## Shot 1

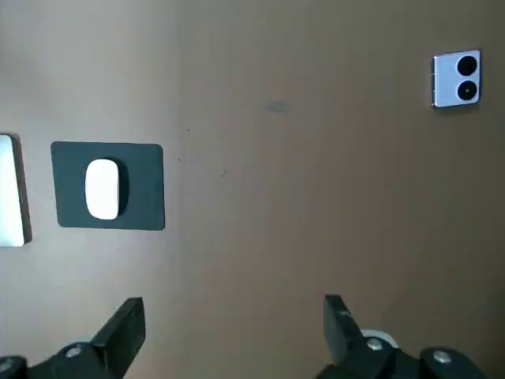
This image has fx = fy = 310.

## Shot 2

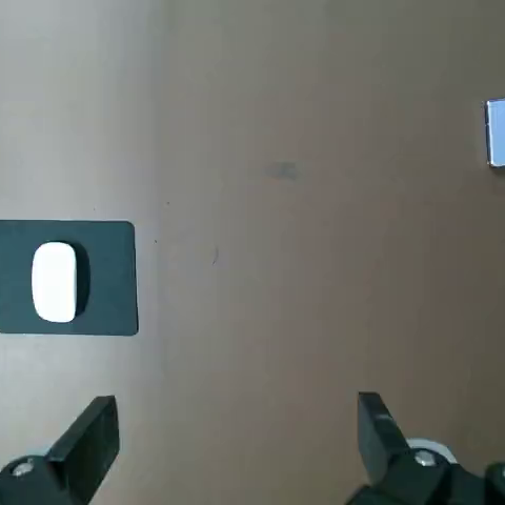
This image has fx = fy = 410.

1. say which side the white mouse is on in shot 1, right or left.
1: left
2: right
1
